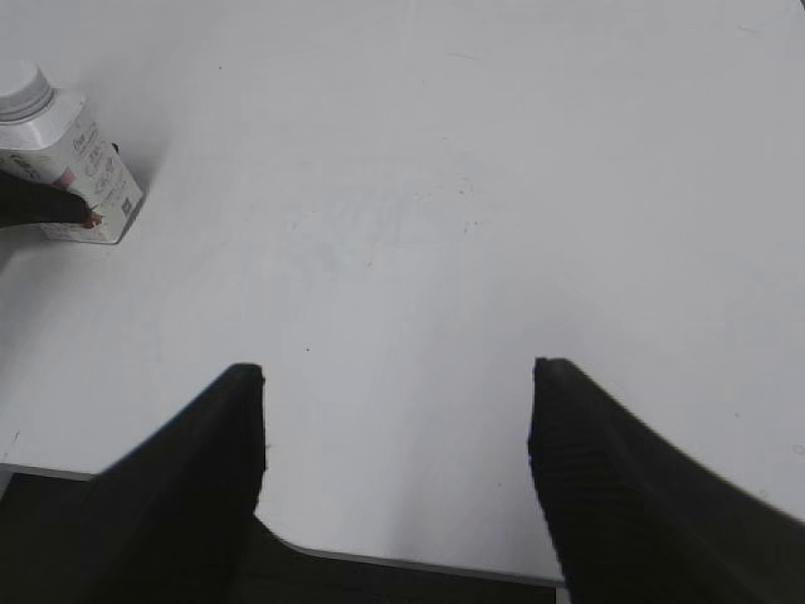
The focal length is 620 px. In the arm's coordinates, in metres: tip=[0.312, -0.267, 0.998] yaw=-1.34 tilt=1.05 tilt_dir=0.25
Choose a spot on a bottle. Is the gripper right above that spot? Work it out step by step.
Bottle: pixel (71, 162)
Spot straight below the gripper: (407, 601)
Gap right in the picture ≈ -0.208 m
Gap up in the picture ≈ 0.245 m
Picture right, in the arm's axes = (cos(yaw), sin(yaw)) = (cos(-1.34), sin(-1.34)) = (0.229, -0.973)
Picture up, in the arm's axes = (-sin(yaw), cos(yaw)) = (0.973, 0.229)
Move = gap right · picture right + gap up · picture up = -0.208 · (0.229, -0.973) + 0.245 · (0.973, 0.229) = (0.191, 0.258) m
Target = tip + move = (0.312, -0.267) + (0.191, 0.258) = (0.503, -0.009) m
Distance to move = √(0.191² + 0.258²) = 0.321 m
Lined up (within 0.02 m)? 0.321 ≥ 0.02, so no
